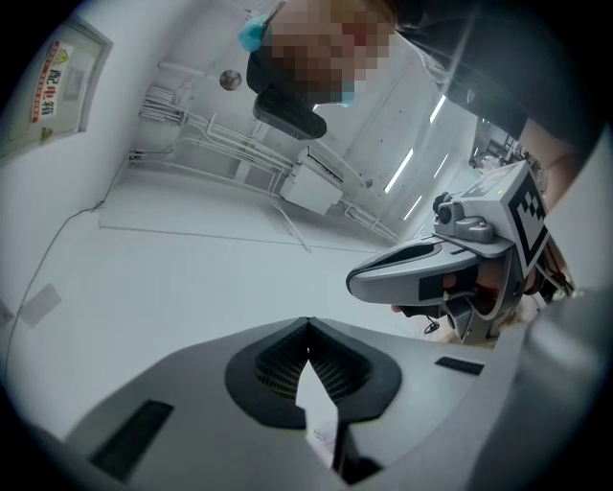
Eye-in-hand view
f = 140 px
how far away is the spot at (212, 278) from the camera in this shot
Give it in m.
0.693 meters

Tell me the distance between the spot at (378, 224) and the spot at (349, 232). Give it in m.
1.226 meters

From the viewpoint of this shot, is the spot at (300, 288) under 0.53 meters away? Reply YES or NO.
NO

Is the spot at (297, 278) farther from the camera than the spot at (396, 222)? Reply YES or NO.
NO

